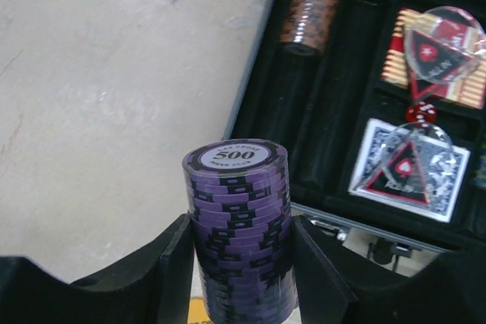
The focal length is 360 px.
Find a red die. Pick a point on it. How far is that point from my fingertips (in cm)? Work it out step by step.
Where the fingertips would meet: pixel (244, 219), depth: about 14.6 cm
Red die: pixel (420, 113), depth: about 30.3 cm
Ahead = object depth - fingertip depth = 30.3 - 14.6 = 15.7 cm
Right of the fingertips: about 14.9 cm
Down from the fingertips: about -5.2 cm
Distance = sqrt(ahead^2 + right^2 + down^2) = sqrt(15.7^2 + 14.9^2 + (-5.2)^2) = 22.3 cm
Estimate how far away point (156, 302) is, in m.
0.08
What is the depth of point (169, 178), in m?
0.32
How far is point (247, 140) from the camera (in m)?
0.14
